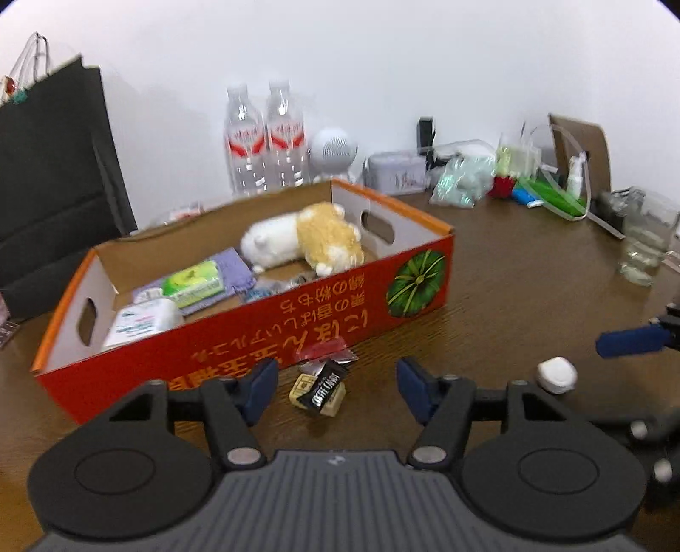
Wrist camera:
the point at (x=399, y=43) camera depth - 48.4 centimeters
dist the point at (x=296, y=83) to the point at (x=171, y=43) - 23.0 centimeters
closer one (the point at (x=171, y=43), the point at (x=368, y=32)) - the point at (x=171, y=43)
farther from camera (the point at (x=481, y=264) vs the point at (x=398, y=35)) - the point at (x=398, y=35)
deeper object, the point at (x=307, y=372) vs the point at (x=296, y=83) - the point at (x=296, y=83)
dist the point at (x=307, y=372) to the point at (x=399, y=43) - 62.0 centimeters
